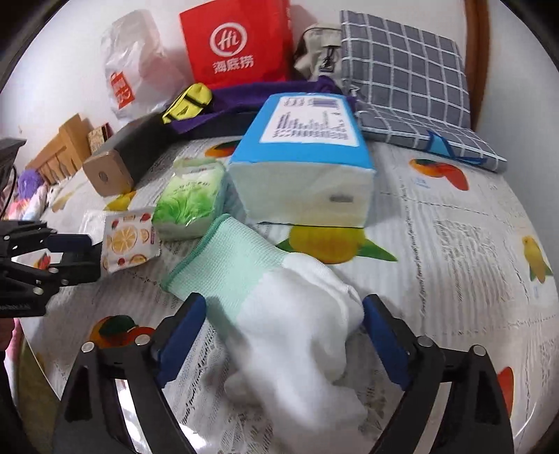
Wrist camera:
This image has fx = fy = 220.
In this image, which is closer: point (x=179, y=85) or point (x=201, y=208)?
point (x=201, y=208)
how far point (x=205, y=183) from point (x=179, y=85)
0.442 m
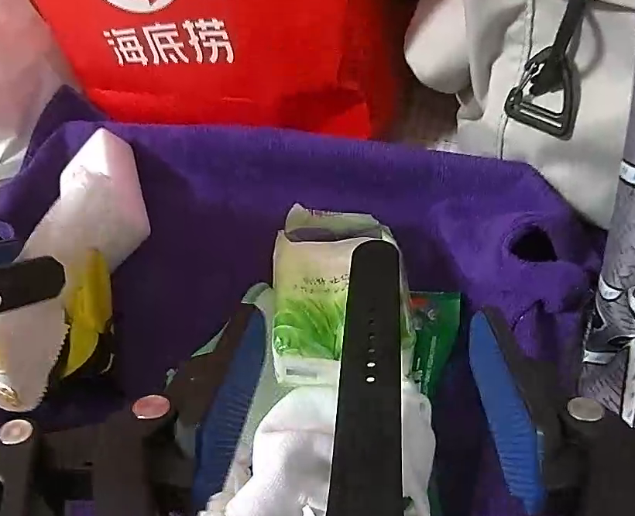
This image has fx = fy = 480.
In this image, which is closer: point (x=2, y=49) or point (x=464, y=206)?
point (x=464, y=206)
how far point (x=319, y=335) from point (x=2, y=49)
0.315 m
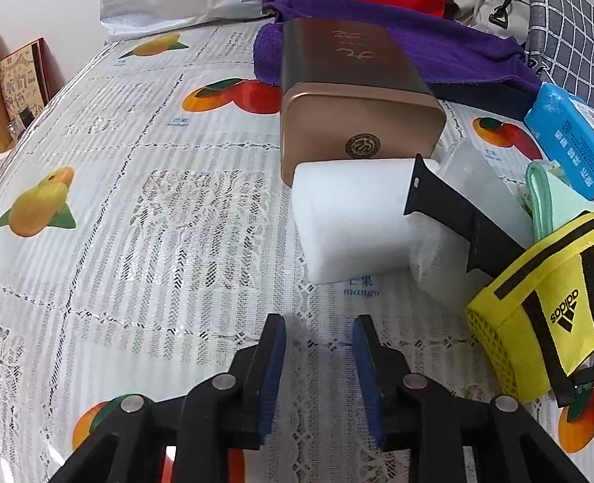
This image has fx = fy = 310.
In this image, which is closer: point (x=87, y=345) or point (x=543, y=380)?
point (x=543, y=380)
how far point (x=210, y=10) from point (x=399, y=16)
0.255 m
